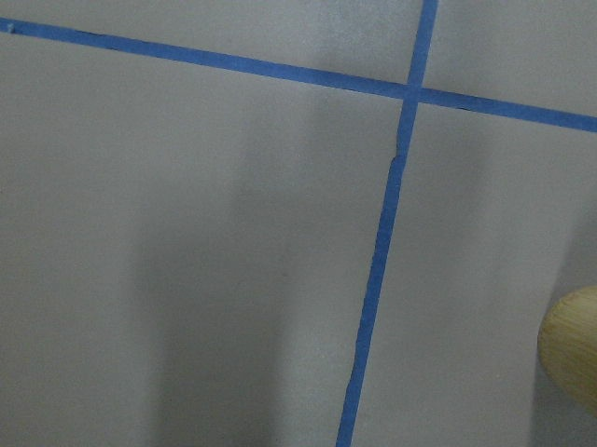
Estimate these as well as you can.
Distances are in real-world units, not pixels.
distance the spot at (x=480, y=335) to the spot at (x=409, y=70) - 0.190 metres
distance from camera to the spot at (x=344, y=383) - 0.303 metres
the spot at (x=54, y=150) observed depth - 0.309 metres
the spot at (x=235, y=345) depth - 0.306 metres
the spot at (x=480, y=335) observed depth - 0.298 metres
